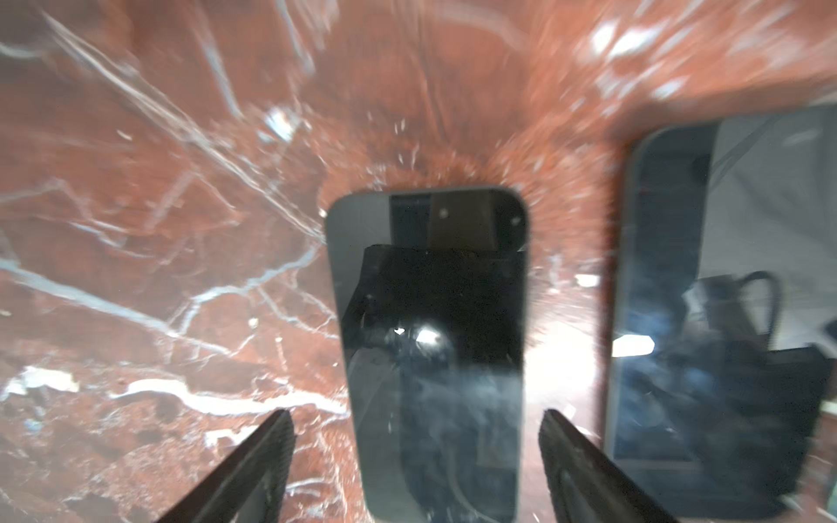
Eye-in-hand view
Check the distance from my fingertips to the marble.
A) 131 mm
B) 255 mm
Answer: A)
